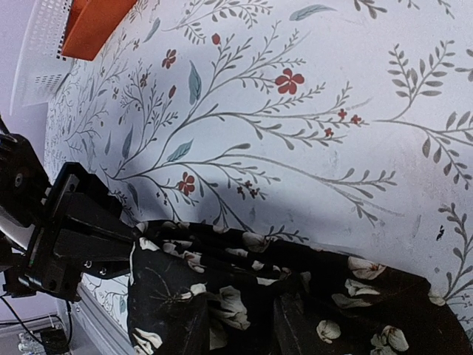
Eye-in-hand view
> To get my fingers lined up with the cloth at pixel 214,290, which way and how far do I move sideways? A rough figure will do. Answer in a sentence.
The side-to-side move that centers the gripper on the cloth at pixel 214,290 is 1 cm left.
